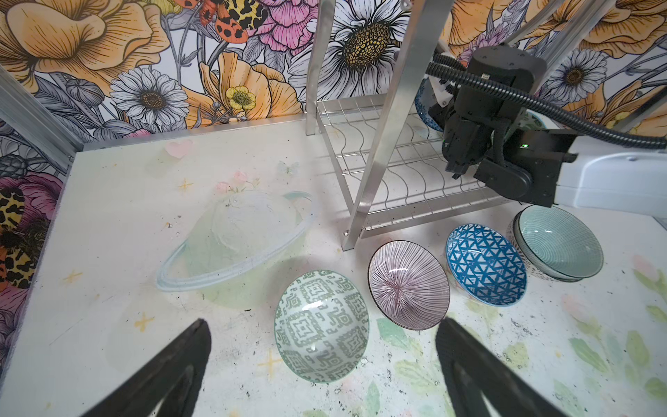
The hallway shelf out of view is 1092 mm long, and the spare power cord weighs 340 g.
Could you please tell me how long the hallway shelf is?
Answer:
The hallway shelf is 1092 mm long.
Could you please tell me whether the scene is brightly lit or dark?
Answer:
The scene is brightly lit.
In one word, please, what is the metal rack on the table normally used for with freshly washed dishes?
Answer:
Drying
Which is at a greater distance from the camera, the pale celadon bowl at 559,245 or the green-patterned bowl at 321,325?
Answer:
The pale celadon bowl is the farther one.
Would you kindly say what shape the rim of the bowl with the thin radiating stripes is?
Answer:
Its rim is round.
